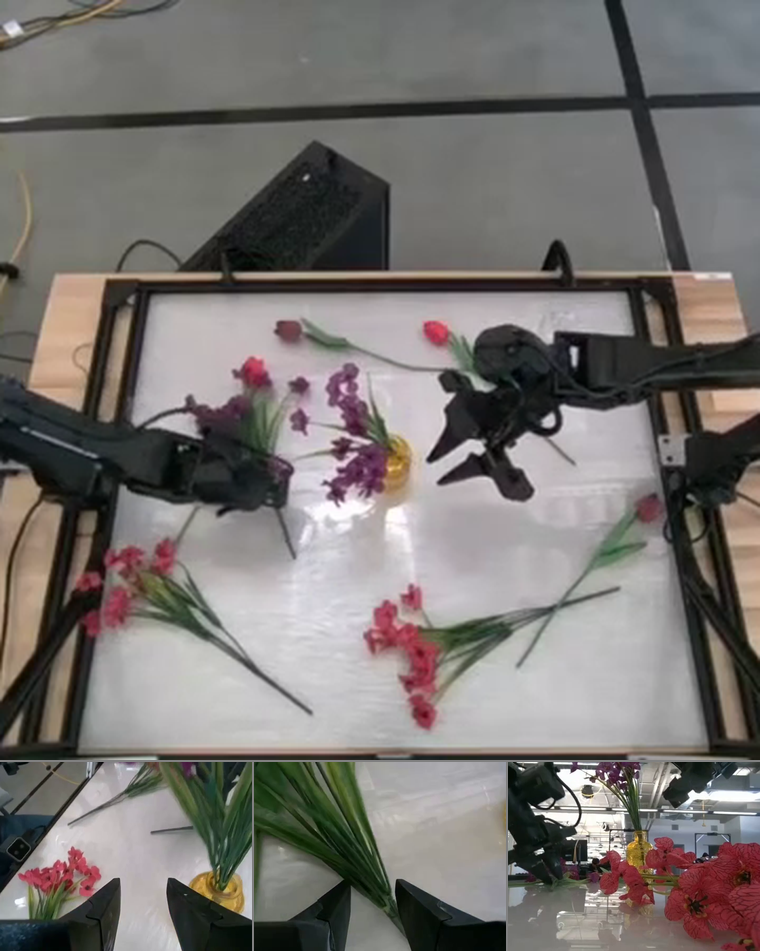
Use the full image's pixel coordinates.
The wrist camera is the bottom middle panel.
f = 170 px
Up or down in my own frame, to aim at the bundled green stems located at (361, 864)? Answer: up
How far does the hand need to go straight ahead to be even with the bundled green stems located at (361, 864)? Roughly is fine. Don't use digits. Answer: one centimetre
